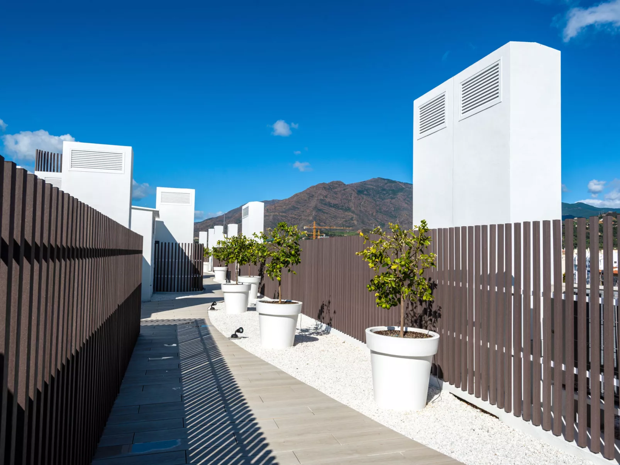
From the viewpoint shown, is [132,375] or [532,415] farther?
[132,375]

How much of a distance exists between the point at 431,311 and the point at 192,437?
3.08m

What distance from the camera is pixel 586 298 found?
331cm

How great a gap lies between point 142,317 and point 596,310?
410 inches

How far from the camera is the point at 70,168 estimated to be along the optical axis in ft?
38.8

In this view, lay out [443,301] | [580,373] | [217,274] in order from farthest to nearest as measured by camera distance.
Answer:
1. [217,274]
2. [443,301]
3. [580,373]

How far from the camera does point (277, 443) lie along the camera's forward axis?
3.56 meters

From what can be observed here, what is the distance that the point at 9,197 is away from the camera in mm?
1336

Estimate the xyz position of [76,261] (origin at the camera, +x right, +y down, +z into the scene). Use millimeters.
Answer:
(-1396, 171, 2504)

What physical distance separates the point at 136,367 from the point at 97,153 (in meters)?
8.10

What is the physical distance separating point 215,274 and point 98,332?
23824 mm

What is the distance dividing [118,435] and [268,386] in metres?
1.95

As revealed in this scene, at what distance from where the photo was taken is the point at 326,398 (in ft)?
15.8

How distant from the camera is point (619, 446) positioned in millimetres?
3193

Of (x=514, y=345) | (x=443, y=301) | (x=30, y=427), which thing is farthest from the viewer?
(x=443, y=301)

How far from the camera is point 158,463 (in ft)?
10.4

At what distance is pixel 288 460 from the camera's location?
3240 millimetres

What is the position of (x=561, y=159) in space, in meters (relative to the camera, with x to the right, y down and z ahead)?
(3.22, -0.93, 5.37)

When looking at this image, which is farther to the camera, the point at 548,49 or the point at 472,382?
the point at 548,49

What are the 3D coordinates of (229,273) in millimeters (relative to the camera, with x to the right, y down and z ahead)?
(-4387, 2209, 22844)

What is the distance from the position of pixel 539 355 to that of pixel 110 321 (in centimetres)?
401

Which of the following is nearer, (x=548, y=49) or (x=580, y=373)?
(x=580, y=373)

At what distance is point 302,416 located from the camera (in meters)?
4.20
